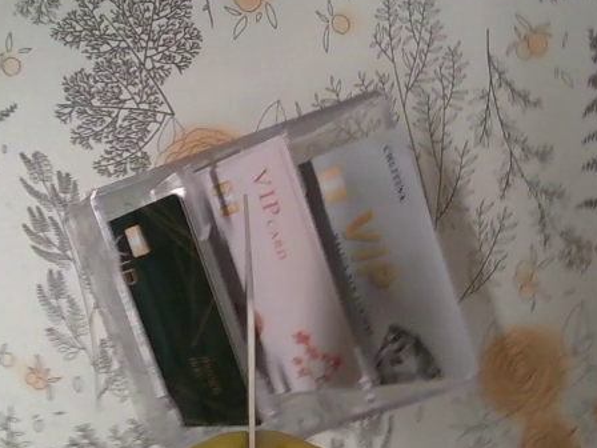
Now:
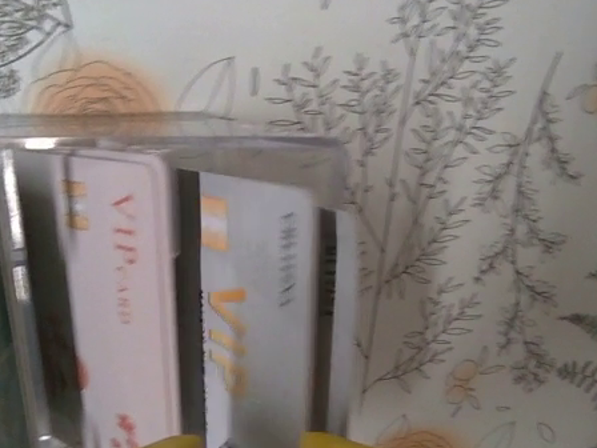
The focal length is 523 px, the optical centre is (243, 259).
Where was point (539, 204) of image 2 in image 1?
[520, 129]
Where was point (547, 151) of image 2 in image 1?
[509, 92]
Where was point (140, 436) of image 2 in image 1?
[315, 341]
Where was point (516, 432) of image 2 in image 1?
[589, 310]
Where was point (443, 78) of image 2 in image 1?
[418, 68]
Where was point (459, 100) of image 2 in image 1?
[435, 79]
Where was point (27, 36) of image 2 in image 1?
[148, 128]
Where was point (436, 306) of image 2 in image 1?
[481, 225]
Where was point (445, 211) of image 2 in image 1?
[458, 155]
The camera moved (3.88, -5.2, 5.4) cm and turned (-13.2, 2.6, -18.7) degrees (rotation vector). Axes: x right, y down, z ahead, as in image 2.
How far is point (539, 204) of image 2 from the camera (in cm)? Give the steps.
Same point in image 1: (520, 129)
Lens distortion: small
With the camera's turn undone = (520, 129) rotated by (13.2, -2.6, 18.7) degrees = (555, 99)
Shift in y = 99 - 204 = -105 px
Pixels from centre = 99 - 259 = -160 px
Depth = (focal length · move down - pixels from centre · move ahead) / shift = (523 · (-5.2) - (-160) · 5.4) / (-105) = (-2719.6 - (-864)) / (-105) = -1855.6 / (-105) = 17.7 cm
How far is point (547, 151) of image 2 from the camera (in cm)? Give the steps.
Same point in image 1: (509, 92)
Lens distortion: small
With the camera's turn undone = (509, 92) rotated by (13.2, -2.6, 18.7) degrees = (563, 56)
Shift in y = 56 - 151 = -95 px
Pixels from centre = 56 - 259 = -203 px
Depth = (focal length · move down - pixels from centre · move ahead) / shift = (523 · (-5.2) - (-203) · 5.4) / (-95) = (-2719.6 - (-1096.2)) / (-95) = -1623.4 / (-95) = 17.1 cm
